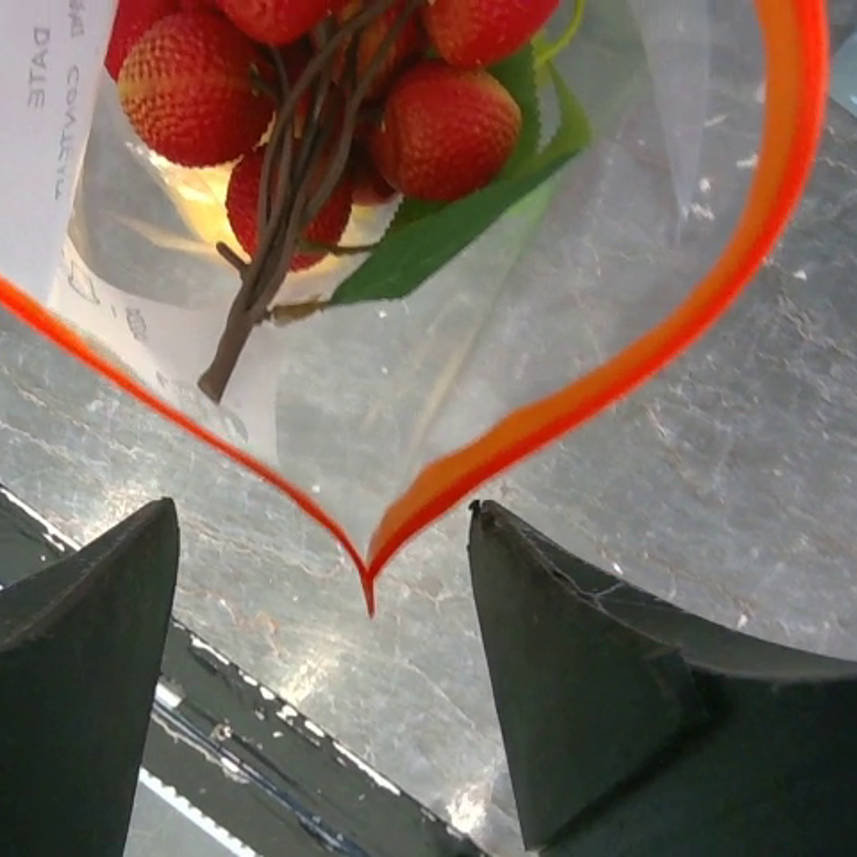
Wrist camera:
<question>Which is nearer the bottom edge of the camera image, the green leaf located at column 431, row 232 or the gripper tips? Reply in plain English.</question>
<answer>The gripper tips are closer to the bottom edge than the green leaf located at column 431, row 232.</answer>
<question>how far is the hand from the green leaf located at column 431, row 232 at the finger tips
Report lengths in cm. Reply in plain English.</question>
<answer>Distance from the fingertips to the green leaf located at column 431, row 232: 9.1 cm.</answer>
